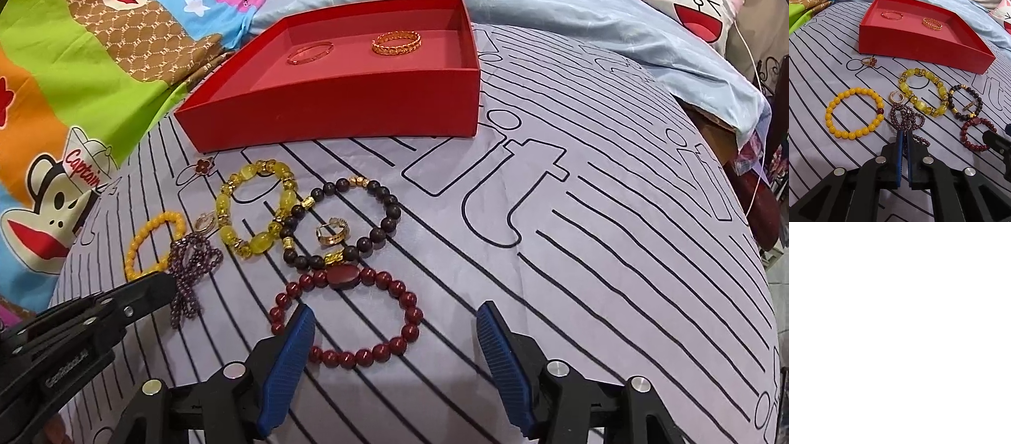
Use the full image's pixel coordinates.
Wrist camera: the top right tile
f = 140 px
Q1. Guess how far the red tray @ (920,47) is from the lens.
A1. Approximately 180 millimeters.

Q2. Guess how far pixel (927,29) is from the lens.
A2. Approximately 282 millimeters.

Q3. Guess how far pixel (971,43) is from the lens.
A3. Approximately 256 millimeters.

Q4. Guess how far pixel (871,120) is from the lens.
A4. Approximately 141 millimeters.

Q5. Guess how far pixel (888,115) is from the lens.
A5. Approximately 149 millimeters.

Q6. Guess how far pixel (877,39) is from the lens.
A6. Approximately 165 millimeters.

